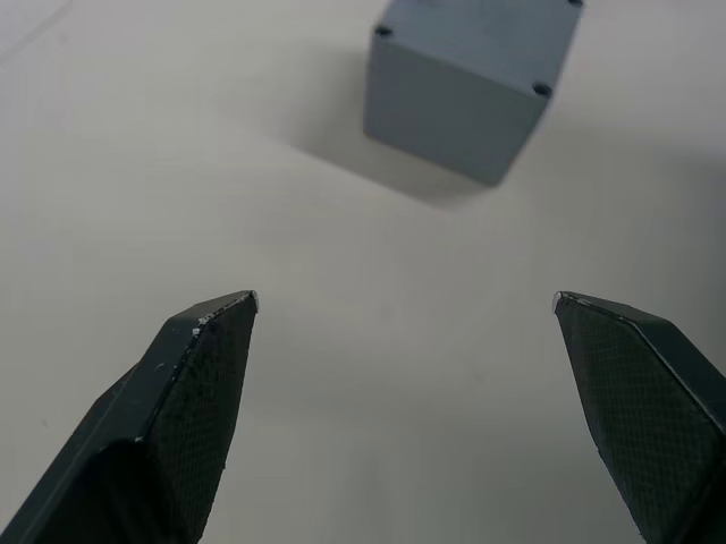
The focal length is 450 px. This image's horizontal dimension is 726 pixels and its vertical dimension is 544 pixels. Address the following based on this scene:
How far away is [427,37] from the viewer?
7.11 inches

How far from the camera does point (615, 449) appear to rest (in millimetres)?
76

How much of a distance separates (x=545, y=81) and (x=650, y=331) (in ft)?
0.451

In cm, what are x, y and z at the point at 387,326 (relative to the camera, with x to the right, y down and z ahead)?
(0.9, 2.2, 17.6)

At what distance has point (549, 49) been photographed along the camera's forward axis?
184 mm

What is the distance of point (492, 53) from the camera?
17.9 centimetres

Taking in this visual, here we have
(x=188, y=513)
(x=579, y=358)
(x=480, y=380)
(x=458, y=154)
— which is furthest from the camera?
(x=458, y=154)

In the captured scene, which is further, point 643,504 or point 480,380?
point 480,380

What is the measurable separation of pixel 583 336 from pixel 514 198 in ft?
0.453

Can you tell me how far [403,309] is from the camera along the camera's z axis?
182 mm

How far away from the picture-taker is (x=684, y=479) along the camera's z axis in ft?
0.200

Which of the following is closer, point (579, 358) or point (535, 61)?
point (579, 358)

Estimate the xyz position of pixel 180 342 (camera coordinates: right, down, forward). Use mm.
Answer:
(-28, 11, 68)

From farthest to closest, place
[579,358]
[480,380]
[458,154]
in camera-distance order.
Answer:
[458,154], [480,380], [579,358]

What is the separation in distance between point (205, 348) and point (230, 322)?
0.012 metres

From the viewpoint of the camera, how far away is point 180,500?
63mm

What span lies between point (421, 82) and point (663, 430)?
0.163m

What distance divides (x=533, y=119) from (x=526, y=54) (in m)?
0.027

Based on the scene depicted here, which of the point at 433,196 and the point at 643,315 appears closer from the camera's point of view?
the point at 643,315

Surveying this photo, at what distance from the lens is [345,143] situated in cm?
22.7

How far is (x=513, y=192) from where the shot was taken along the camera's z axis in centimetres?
21.7

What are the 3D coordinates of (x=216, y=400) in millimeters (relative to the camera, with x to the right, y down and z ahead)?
(-25, 22, 74)
